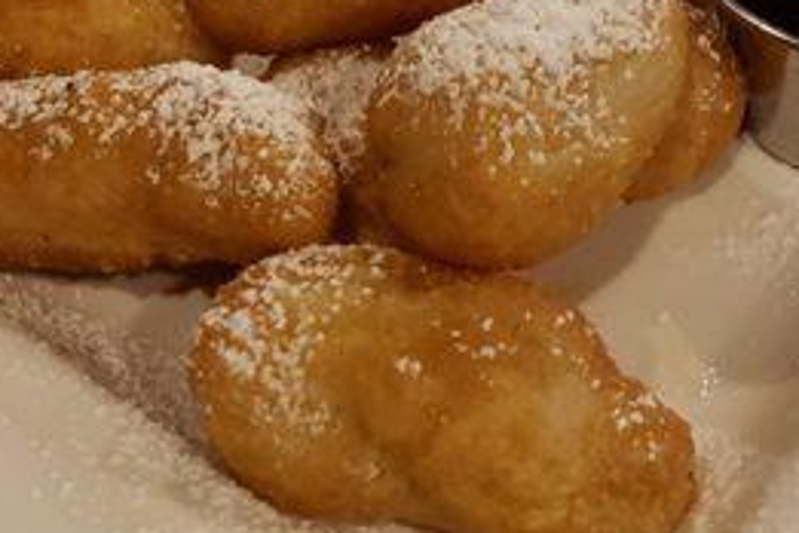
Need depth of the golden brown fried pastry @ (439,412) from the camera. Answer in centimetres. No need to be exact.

33

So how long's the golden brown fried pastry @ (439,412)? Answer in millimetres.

84

